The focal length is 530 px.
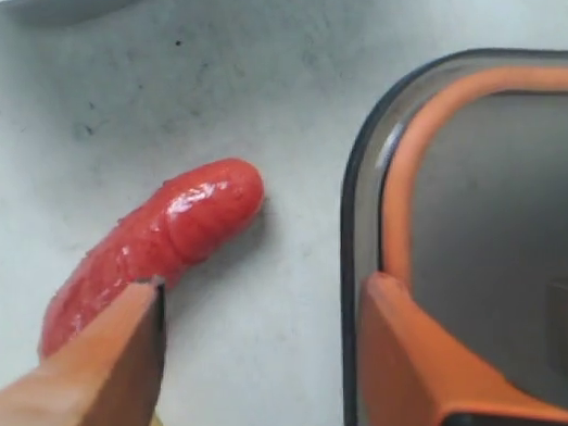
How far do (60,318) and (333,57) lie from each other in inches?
4.93

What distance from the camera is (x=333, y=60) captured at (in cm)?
18.8

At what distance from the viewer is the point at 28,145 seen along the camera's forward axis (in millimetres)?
184

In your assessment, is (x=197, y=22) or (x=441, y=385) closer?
(x=441, y=385)

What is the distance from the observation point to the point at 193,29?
184 mm

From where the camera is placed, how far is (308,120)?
18.9 cm

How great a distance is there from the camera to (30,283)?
18.8 centimetres

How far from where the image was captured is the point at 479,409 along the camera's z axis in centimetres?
7.3

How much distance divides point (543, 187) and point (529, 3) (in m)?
0.07

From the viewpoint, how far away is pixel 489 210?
19.0cm

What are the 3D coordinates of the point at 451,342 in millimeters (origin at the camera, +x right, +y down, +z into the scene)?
(28, 21, 92)

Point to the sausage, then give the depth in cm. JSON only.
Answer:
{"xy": [153, 251], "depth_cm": 16.5}

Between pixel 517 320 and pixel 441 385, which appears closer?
pixel 441 385

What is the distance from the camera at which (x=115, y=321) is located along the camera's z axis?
0.09 metres

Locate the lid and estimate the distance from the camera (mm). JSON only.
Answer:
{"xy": [495, 241], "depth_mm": 191}

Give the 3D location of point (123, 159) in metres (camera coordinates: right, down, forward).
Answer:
(-0.057, -0.019, 0.186)

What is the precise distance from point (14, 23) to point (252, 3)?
0.273 feet

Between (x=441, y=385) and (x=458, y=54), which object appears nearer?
(x=441, y=385)

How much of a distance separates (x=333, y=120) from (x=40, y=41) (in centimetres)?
10.6
